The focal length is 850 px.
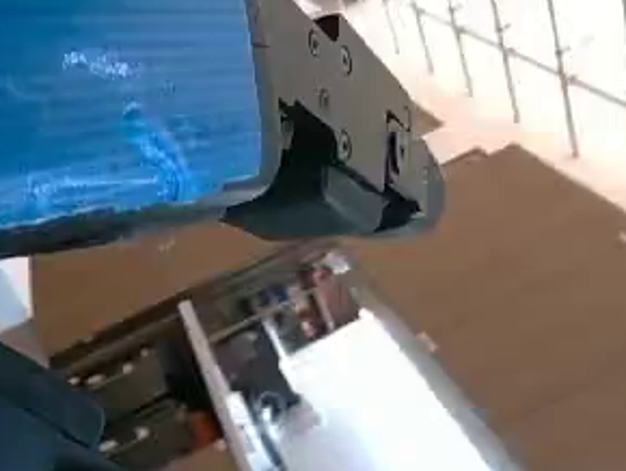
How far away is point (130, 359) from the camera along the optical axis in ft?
10.42

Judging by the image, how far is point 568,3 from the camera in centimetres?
396.3

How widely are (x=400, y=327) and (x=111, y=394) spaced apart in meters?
1.08

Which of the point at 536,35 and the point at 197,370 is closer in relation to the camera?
the point at 197,370

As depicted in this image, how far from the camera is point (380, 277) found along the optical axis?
320.6 centimetres

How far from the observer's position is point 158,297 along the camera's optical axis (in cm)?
373.7

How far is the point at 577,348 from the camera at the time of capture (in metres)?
2.53

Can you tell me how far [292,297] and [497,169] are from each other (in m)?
1.00

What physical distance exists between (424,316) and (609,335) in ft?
2.08

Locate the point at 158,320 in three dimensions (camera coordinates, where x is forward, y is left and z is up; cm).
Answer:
(348.0, 64.1, -35.5)

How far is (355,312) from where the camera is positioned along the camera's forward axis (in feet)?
11.53

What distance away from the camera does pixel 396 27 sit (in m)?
5.31

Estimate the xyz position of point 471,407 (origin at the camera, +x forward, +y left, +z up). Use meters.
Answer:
(2.484, -0.468, -0.508)

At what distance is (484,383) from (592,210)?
897 millimetres

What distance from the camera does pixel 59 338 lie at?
3.65m

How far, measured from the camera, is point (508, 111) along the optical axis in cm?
448.8

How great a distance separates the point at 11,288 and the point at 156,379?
1955 millimetres

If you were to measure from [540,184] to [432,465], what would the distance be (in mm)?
1274

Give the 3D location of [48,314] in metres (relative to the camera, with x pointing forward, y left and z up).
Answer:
(3.826, 1.214, -0.361)
